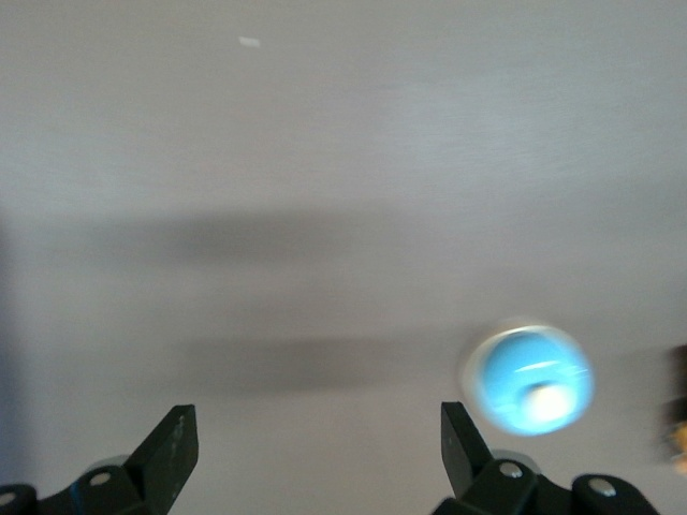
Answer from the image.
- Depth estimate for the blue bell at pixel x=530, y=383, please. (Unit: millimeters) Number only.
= 212
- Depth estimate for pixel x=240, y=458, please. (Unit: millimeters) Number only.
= 267
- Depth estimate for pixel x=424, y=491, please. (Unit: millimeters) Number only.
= 267
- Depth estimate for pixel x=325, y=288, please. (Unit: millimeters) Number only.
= 247
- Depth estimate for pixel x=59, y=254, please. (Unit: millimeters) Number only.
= 249
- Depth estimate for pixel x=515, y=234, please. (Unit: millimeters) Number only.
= 238
